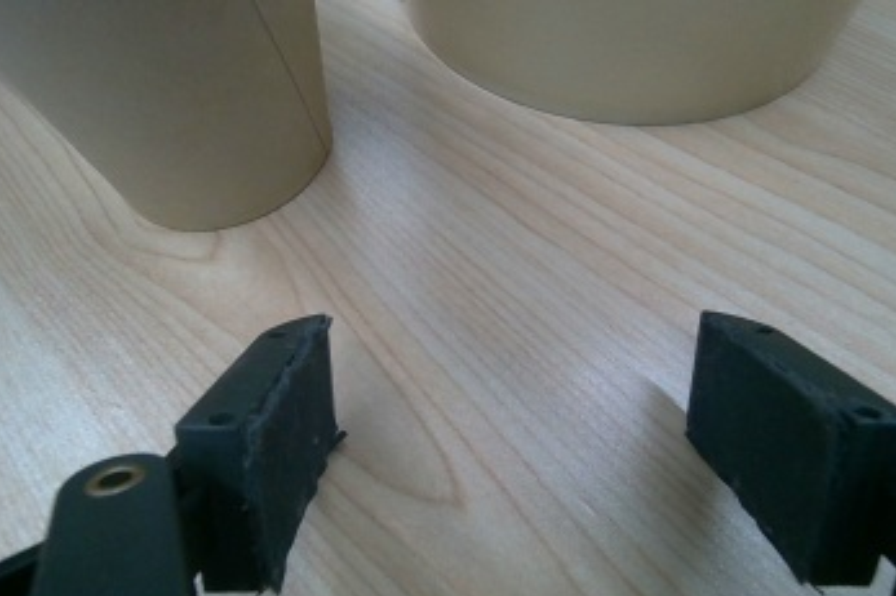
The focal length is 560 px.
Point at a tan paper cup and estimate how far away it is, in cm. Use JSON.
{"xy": [610, 60], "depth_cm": 13.1}
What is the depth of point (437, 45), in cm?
15.7
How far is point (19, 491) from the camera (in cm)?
9.9
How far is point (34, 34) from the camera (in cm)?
8.5
